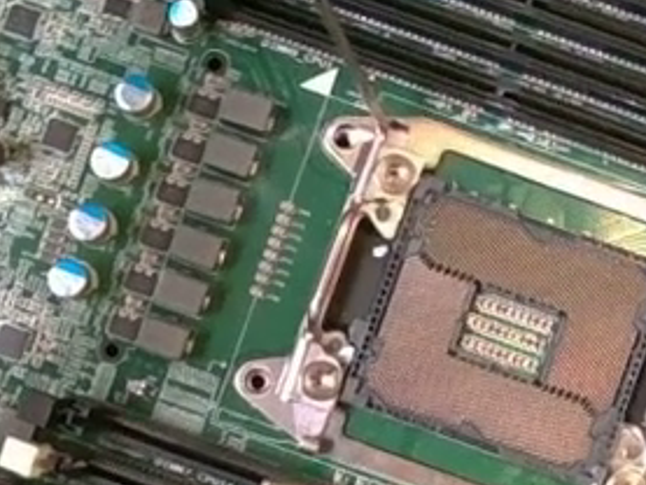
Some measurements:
How far off is the bare CPU socket seen at (530, 325) from whoever took this picture? Measure in cm.
20.1
Taking depth into account, what's the distance between the bare CPU socket seen at (530, 325) and the spot at pixel (502, 315)? Measure in cm.
0.6
Tell me the distance from the viewpoint to the spot at pixel (448, 483). Measure in cm.
19.5
